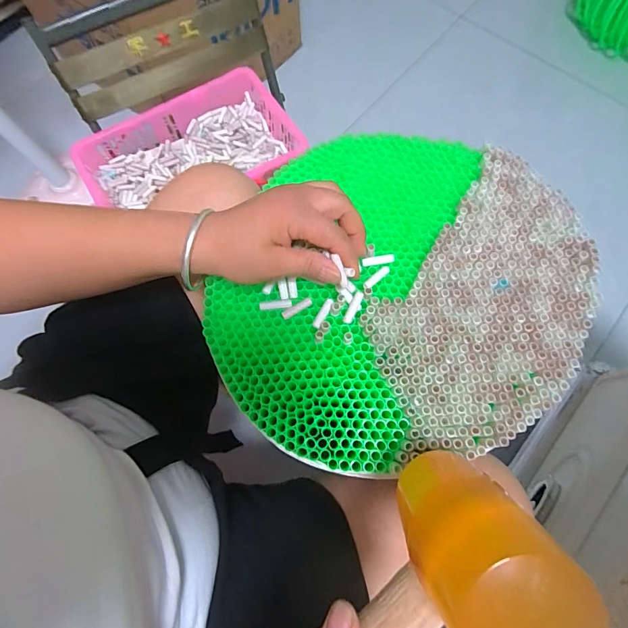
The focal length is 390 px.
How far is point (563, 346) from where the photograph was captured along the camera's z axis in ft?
1.015

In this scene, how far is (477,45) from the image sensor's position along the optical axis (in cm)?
117.0

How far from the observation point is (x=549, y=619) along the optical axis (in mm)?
145

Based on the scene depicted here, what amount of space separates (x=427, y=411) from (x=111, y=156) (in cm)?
64.1

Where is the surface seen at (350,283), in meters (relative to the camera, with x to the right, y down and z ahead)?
(0.032, -0.027, 0.337)

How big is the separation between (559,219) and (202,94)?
22.47 inches

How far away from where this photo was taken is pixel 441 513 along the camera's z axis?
0.619 ft

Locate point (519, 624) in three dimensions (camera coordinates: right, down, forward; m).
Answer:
(0.078, 0.118, 0.147)

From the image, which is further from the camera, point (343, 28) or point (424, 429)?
point (343, 28)

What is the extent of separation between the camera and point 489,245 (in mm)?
337

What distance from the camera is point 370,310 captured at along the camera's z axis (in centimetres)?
32.2

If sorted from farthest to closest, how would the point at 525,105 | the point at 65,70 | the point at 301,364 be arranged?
the point at 525,105, the point at 65,70, the point at 301,364

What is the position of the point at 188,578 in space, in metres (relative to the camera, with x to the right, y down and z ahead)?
(-0.101, 0.212, 0.309)

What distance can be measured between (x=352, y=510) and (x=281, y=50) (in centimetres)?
116.3

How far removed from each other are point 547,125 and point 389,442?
4.146 feet

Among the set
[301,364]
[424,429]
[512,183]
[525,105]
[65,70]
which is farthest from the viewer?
[525,105]

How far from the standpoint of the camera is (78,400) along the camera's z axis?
1.193 feet

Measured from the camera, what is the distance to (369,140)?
0.392 metres

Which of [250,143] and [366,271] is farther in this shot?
[250,143]

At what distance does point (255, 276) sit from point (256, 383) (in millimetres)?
91

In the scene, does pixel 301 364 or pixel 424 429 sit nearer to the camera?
pixel 424 429

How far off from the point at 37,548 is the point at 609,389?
0.741 m

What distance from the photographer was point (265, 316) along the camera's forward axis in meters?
0.338
